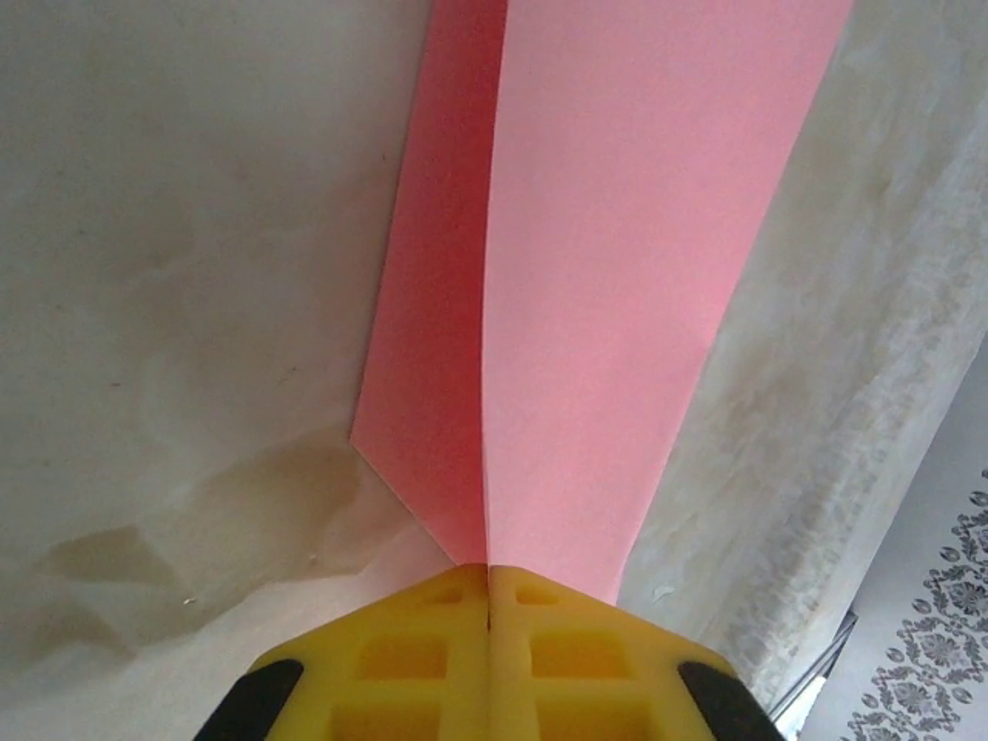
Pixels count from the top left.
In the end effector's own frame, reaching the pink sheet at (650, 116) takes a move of 0.028 m right, 0.066 m up and 0.045 m forward.
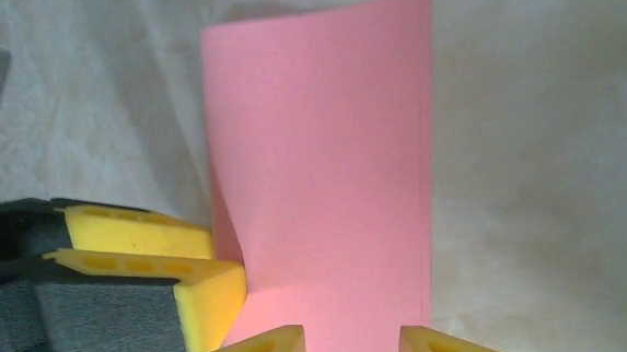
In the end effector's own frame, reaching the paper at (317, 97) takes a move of 0.011 m left, 0.035 m up and 0.077 m forward.
